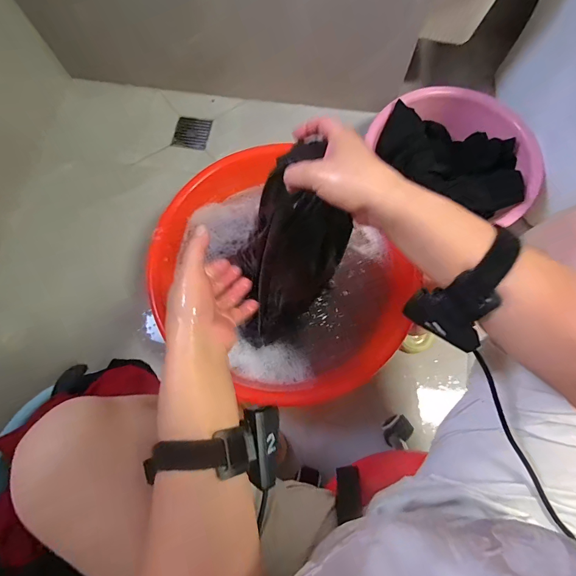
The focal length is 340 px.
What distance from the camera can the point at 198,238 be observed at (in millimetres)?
339

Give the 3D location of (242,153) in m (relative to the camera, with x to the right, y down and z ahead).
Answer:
(-0.085, -0.252, 0.640)

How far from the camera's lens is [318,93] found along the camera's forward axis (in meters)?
0.91

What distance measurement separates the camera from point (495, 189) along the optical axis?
0.69m

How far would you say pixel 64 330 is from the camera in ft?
2.62

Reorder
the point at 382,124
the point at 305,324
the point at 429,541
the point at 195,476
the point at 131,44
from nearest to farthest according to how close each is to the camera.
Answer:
the point at 429,541
the point at 195,476
the point at 305,324
the point at 382,124
the point at 131,44

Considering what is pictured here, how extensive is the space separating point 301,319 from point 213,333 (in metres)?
0.37

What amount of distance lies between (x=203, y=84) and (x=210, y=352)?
89.7 cm

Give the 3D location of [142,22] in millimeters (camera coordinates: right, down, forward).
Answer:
(-354, -644, 831)

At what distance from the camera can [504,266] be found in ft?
0.85

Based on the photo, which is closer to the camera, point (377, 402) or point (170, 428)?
point (170, 428)

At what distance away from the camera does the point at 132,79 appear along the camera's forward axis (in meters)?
0.92

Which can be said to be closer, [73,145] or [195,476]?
[195,476]

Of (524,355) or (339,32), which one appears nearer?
(524,355)

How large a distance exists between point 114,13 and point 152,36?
0.09 meters

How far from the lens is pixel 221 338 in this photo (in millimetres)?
319

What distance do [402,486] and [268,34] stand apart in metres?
0.96

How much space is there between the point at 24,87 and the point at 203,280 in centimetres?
94.2

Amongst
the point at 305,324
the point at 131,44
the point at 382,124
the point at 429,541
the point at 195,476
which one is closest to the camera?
the point at 429,541

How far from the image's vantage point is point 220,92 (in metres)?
0.95

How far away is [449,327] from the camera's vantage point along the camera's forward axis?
0.31 m

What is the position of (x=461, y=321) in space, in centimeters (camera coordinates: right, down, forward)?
(15.1, 3.0, 29.9)

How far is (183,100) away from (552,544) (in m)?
1.10
